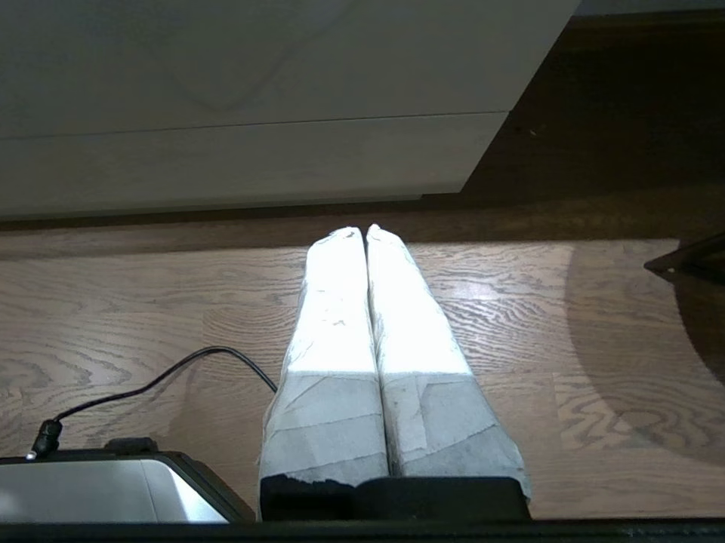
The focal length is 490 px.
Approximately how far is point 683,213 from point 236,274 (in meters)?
0.821

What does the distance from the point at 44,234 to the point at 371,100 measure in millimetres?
712

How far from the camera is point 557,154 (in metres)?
0.941

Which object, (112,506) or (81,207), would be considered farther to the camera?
(81,207)

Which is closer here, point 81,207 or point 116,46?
point 116,46

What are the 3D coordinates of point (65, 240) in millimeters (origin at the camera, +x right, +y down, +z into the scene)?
(-565, -58, 872)

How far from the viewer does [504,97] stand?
55.4cm

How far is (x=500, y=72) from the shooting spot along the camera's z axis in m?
0.508

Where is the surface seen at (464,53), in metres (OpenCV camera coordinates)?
(0.097, -0.210, 0.474)

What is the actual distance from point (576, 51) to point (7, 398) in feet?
4.126

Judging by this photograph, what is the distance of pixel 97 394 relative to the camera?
810 mm

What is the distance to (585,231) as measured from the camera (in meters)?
0.907

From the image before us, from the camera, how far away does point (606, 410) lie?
0.836 m

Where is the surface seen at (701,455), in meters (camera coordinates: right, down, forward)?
(0.548, 0.300, 0.826)

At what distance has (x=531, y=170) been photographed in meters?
0.931

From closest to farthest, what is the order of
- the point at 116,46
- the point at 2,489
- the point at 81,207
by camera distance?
the point at 116,46
the point at 2,489
the point at 81,207

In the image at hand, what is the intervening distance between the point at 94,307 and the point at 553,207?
2.826 feet

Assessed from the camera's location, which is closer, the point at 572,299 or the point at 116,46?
the point at 116,46

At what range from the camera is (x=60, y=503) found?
543 millimetres

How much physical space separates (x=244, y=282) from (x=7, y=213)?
1.376 feet

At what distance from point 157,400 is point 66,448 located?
0.563ft

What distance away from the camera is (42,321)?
2.739 ft

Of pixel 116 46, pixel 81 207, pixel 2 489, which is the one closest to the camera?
pixel 116 46
